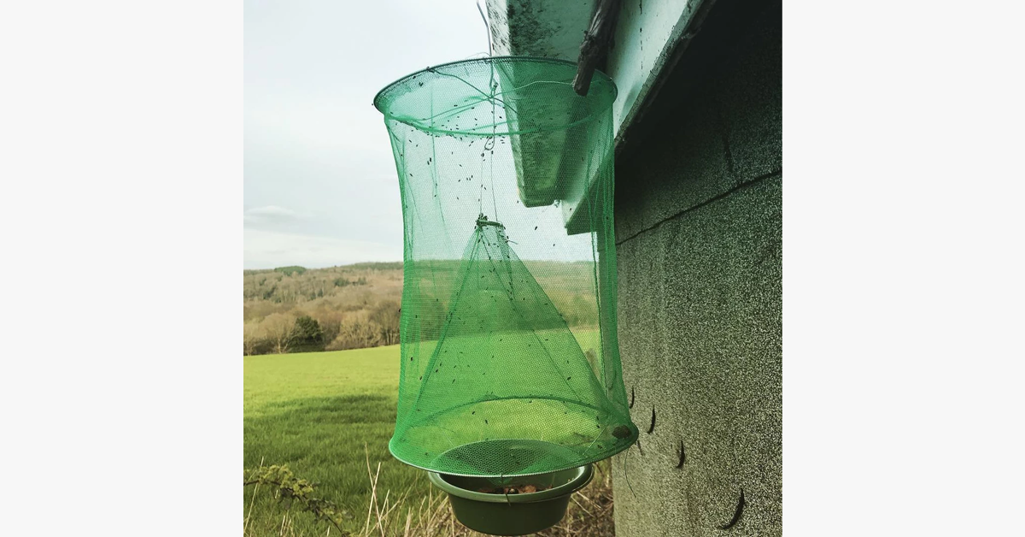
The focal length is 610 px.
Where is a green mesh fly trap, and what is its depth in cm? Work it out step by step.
Pixel: (506, 270)
Opposite edges: (497, 57), (516, 474)
Apparent span = √((516 - 497)² + (474 - 57)²) = 417 px
Real span ≈ 42.0 cm
Distance from the camera = focal length × real span / apparent span = 610 × 42.0 / 417 = 61.4 cm
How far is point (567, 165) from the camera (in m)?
0.617
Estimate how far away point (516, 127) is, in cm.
59.4
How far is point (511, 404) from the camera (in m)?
0.617
